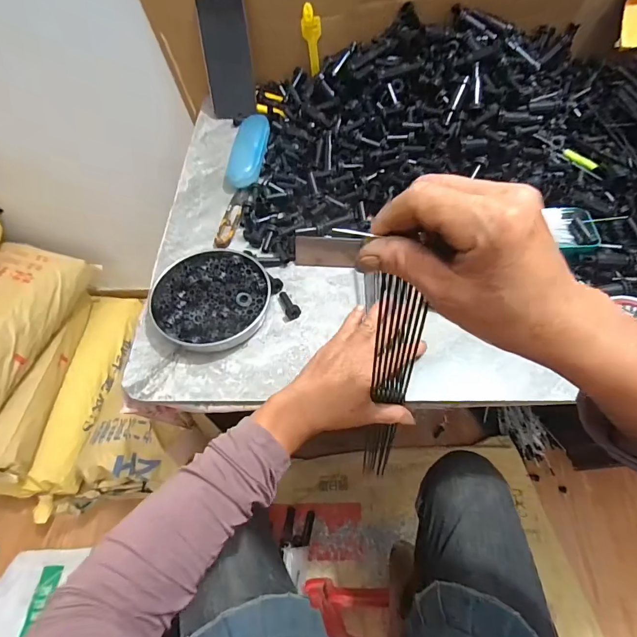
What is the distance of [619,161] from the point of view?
51.8 cm

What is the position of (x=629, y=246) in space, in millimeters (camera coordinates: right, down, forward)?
(400, -92, 477)

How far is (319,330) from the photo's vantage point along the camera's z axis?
1.453ft

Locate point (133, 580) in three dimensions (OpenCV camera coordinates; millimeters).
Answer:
(-125, 178, 244)

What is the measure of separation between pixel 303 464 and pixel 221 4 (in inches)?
41.39

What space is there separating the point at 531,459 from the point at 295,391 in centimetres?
103.6

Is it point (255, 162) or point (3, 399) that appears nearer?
point (255, 162)

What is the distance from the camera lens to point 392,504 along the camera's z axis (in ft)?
3.45

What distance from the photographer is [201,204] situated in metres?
0.57

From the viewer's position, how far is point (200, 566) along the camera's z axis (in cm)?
27.6

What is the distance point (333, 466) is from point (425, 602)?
0.61 metres

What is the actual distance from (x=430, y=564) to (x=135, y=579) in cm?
43.7

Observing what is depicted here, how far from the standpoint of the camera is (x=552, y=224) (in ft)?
1.60

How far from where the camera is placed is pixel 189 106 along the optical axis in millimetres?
771

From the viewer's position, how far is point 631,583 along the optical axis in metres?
0.92

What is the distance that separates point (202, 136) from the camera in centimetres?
66.7

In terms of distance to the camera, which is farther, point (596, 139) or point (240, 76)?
point (240, 76)

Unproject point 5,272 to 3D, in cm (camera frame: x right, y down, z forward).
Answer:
(-83.9, -12.1, 99.9)

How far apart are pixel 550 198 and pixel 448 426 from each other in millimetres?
834

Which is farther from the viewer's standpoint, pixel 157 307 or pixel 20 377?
pixel 20 377

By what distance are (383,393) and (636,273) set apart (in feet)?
1.18

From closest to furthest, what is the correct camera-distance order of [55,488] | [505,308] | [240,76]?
[505,308], [240,76], [55,488]

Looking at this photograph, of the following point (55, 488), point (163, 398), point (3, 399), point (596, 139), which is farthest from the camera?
point (55, 488)
